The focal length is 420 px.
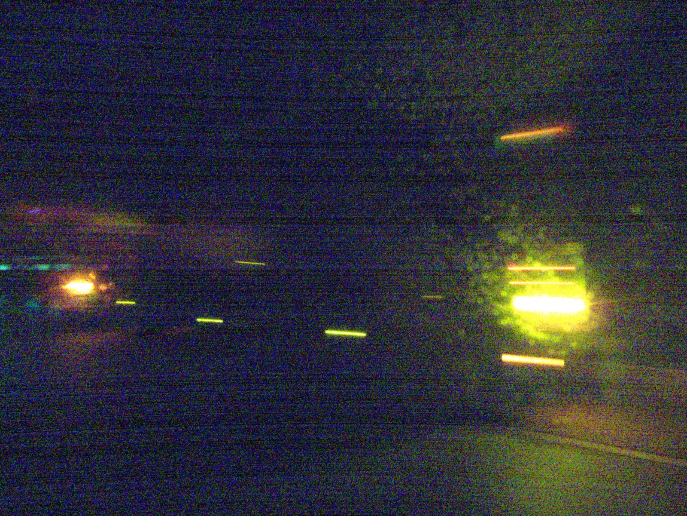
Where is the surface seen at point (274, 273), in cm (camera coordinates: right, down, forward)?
(-115, 25, 702)

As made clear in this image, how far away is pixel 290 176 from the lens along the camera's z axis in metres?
6.61

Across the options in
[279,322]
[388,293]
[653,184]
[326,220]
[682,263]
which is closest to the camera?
[388,293]

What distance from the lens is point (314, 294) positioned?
640 cm

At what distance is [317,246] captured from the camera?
6.40 meters

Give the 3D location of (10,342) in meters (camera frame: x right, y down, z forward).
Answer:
(-6.87, 1.68, 8.67)

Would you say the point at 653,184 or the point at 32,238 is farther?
the point at 653,184

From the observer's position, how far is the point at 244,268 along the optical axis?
7236mm

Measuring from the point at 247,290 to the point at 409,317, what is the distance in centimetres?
311

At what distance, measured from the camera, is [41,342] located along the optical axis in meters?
8.83

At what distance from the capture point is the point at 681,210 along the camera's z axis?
12137 mm

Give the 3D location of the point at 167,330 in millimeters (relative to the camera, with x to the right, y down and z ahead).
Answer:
(-3551, 1412, 8489)

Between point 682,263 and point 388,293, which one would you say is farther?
point 682,263

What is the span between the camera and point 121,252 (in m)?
10.2

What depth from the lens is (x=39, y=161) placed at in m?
59.2

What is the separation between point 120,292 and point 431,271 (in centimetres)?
851

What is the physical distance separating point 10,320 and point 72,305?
3602 millimetres

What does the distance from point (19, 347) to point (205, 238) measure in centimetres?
431

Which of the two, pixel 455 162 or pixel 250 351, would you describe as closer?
pixel 455 162

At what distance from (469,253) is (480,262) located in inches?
6.7

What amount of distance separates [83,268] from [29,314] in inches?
152

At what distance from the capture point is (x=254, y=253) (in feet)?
24.8

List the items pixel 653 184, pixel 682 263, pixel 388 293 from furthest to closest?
1. pixel 653 184
2. pixel 682 263
3. pixel 388 293
